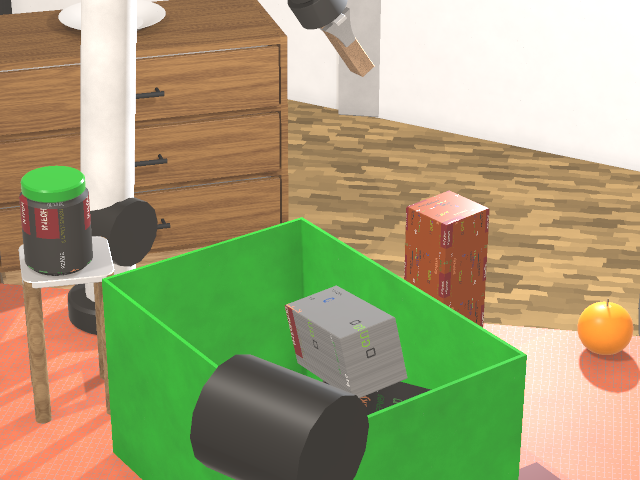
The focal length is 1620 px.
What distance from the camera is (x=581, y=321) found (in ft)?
6.550

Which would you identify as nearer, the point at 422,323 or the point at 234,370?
the point at 234,370

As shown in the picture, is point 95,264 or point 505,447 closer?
point 505,447

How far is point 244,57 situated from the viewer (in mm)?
3406

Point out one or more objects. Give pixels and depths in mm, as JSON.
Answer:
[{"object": "box", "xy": [346, 341], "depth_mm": 1564}]

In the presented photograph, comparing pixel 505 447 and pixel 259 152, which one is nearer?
pixel 505 447

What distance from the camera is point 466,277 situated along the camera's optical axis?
1.957 m

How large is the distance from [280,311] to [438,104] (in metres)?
3.125

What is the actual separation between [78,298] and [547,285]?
2192 millimetres

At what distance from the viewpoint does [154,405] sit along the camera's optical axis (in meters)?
1.693

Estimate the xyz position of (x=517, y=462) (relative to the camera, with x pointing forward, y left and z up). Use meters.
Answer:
(1.633, -0.199, -0.224)

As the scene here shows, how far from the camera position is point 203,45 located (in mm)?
3381

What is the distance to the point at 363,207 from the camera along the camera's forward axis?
14.697 feet

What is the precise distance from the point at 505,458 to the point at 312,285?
1.168 ft

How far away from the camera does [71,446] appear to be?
71.92 inches

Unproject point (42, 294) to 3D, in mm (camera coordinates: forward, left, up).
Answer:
(2148, 368, -72)

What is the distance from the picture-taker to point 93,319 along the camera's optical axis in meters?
2.038

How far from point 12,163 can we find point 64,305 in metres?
1.300
